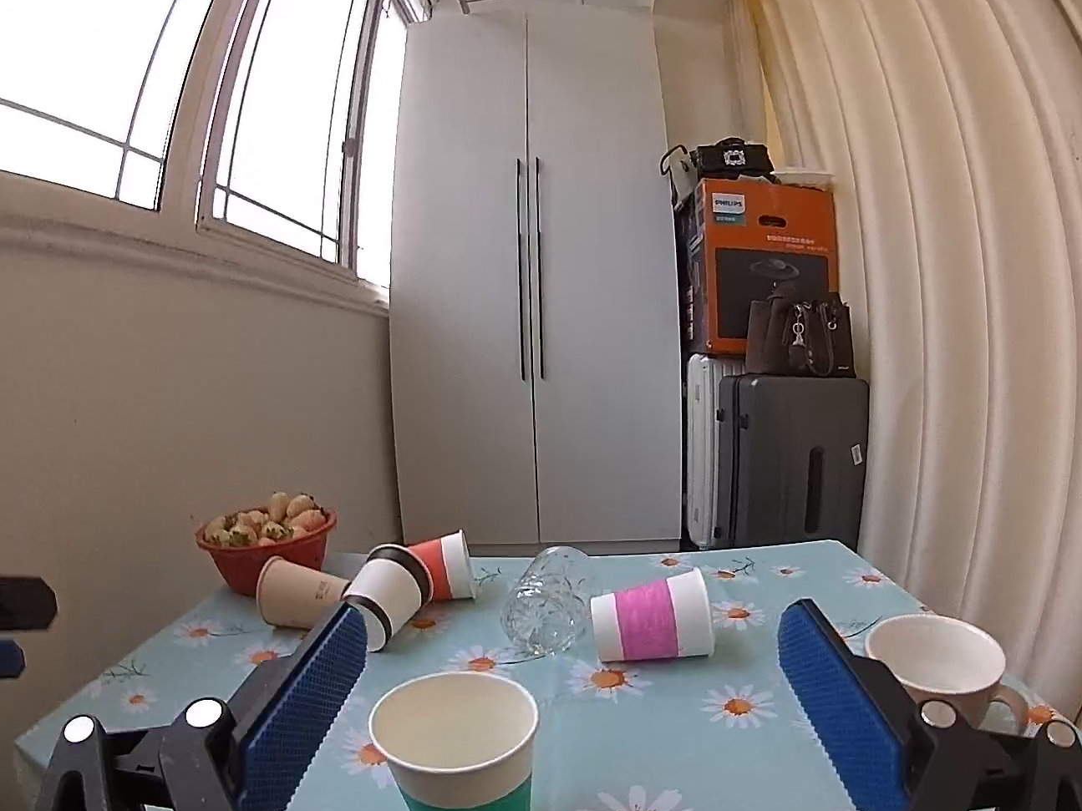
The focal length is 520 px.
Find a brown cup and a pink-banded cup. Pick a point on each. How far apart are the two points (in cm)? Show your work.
Brown cup: at (296, 593), depth ~ 42.5 cm
Pink-banded cup: at (651, 615), depth ~ 37.9 cm
Offset across the image ~ 31.9 cm
Depth offset = 42.5 - 37.9 = 4.6 cm
Straight-line distance = sqrt(offset across the image**2 + depth offset**2) = sqrt(31.9**2 + 4.6**2) = 32.2 cm
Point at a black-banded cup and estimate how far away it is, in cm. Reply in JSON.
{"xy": [381, 593], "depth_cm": 42.3}
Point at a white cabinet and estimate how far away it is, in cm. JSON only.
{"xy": [534, 288], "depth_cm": 166.5}
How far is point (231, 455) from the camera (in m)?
0.90
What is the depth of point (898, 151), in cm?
89.6
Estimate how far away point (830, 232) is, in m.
1.32
